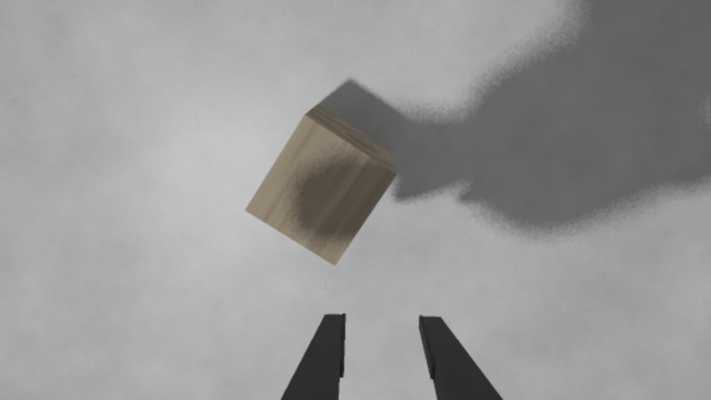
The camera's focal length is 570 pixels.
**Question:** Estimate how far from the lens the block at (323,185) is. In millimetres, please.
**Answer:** Roughly 198 millimetres.

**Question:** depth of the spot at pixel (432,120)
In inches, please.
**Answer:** Roughly 9.9 inches.

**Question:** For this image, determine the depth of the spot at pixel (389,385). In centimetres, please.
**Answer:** Roughly 28.1 centimetres.

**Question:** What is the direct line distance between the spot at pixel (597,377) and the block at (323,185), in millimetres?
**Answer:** Roughly 178 millimetres.

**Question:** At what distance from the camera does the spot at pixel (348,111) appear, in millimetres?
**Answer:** Roughly 251 millimetres.

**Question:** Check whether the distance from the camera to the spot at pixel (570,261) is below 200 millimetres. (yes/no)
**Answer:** No.

